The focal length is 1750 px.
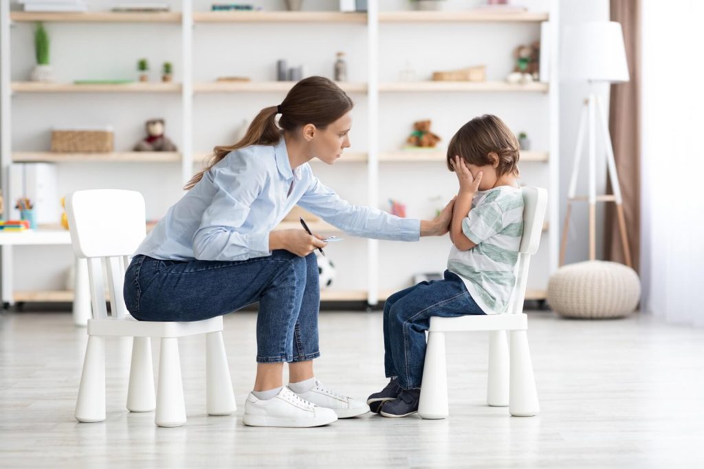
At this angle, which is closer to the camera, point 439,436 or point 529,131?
point 439,436

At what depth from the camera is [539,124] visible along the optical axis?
32.2ft

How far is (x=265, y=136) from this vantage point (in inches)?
168

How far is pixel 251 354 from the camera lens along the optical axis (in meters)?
6.51

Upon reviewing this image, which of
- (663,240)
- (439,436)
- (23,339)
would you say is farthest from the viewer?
(663,240)

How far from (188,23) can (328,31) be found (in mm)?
860

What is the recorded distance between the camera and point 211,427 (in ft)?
13.6

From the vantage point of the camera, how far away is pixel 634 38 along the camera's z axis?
381 inches

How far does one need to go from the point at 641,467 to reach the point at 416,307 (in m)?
0.94

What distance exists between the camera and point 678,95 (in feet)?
27.9

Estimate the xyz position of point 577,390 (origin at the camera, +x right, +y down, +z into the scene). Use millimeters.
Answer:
(652, 451, 5055)

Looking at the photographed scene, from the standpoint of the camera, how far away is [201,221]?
4.14m

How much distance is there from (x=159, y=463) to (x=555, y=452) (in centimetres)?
83

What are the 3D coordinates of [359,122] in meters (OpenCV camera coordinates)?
(0.04, -0.63, 9.84)

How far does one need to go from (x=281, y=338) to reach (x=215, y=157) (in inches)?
20.5

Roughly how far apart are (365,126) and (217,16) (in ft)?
3.62

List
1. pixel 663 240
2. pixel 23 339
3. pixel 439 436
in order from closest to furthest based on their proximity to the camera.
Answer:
pixel 439 436 < pixel 23 339 < pixel 663 240

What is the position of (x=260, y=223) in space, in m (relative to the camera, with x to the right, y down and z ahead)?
(-0.22, -0.03, 4.20)

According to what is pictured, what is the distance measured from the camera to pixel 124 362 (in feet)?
20.1

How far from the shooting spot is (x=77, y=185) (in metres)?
9.82

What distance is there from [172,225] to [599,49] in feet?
16.5

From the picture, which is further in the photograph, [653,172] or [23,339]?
[653,172]
